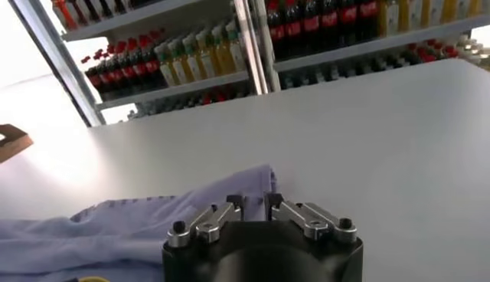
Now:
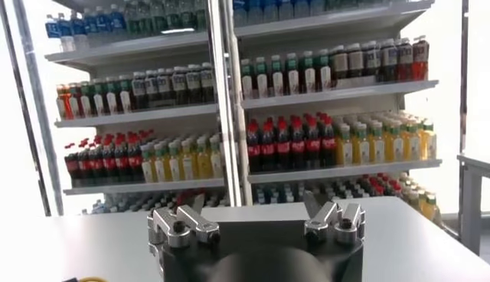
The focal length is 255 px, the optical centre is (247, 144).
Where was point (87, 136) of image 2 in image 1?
[100, 46]
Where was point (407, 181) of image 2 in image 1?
[467, 46]
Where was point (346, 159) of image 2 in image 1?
[390, 26]
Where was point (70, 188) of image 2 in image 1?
[101, 102]
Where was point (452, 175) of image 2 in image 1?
out of view
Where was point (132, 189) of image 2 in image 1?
[158, 95]
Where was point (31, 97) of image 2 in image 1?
[32, 11]
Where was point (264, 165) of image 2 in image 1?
[290, 48]
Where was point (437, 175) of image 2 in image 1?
out of view
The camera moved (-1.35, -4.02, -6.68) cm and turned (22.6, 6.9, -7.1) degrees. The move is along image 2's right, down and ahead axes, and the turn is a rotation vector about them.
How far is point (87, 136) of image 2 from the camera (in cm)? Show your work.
Match in image 1: (100, 46)
Lens distortion: small
Without the rotation = (100, 46) rotated by (-22.6, -6.9, 7.1) degrees = (78, 129)
Disparity in x = 78 - 87 = -9 px, too small to triangulate
Depth by eye ≈ 180.6 cm
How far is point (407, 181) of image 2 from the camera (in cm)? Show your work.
Match in image 1: (467, 46)
Lens distortion: small
Without the rotation = (467, 46) rotated by (-22.6, -6.9, 7.1) degrees = (413, 177)
Disparity in x = 413 - 407 = 6 px, too small to triangulate
Depth by eye ≈ 130.5 cm
